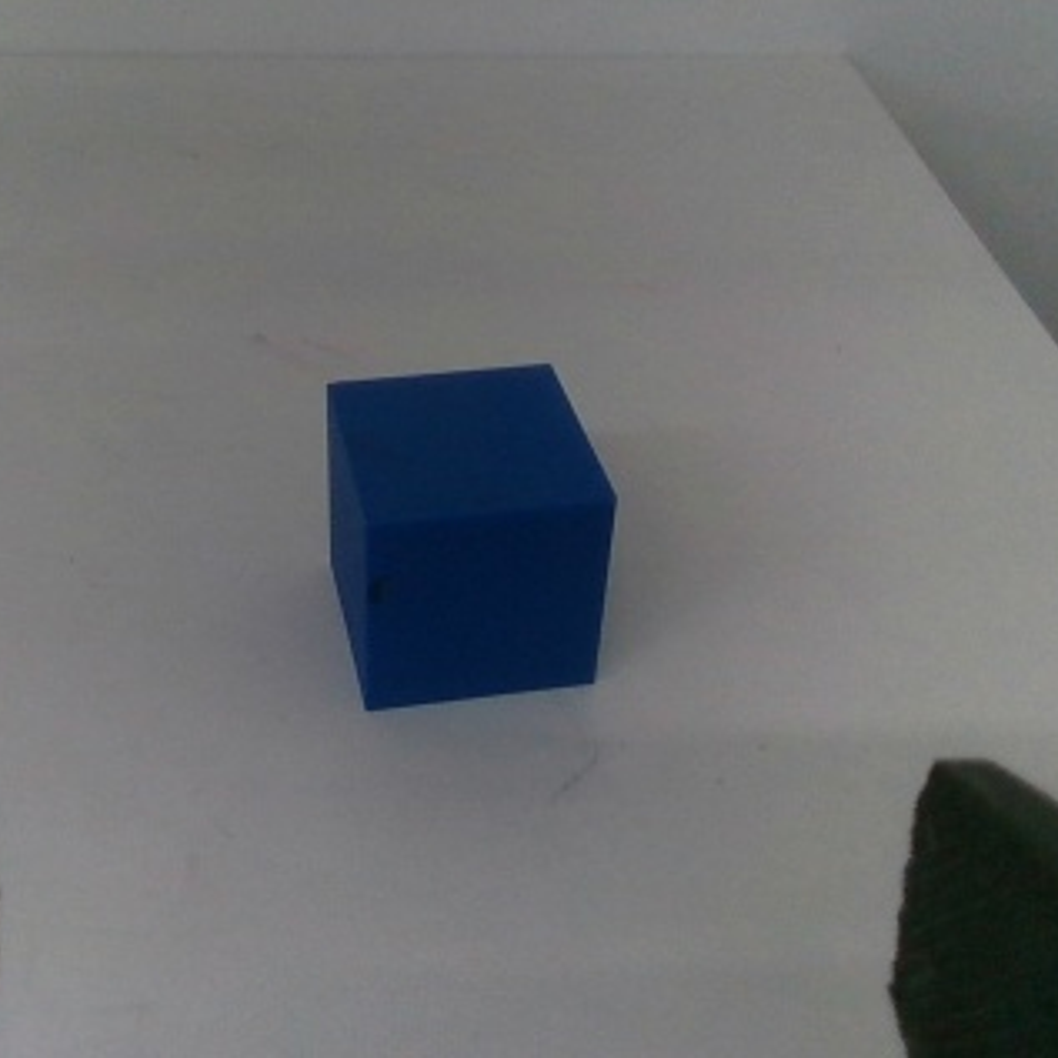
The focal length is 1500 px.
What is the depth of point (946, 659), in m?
0.325
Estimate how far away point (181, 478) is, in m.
0.382
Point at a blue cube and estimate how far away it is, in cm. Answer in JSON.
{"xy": [475, 502], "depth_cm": 28.9}
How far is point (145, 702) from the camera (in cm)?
31.6
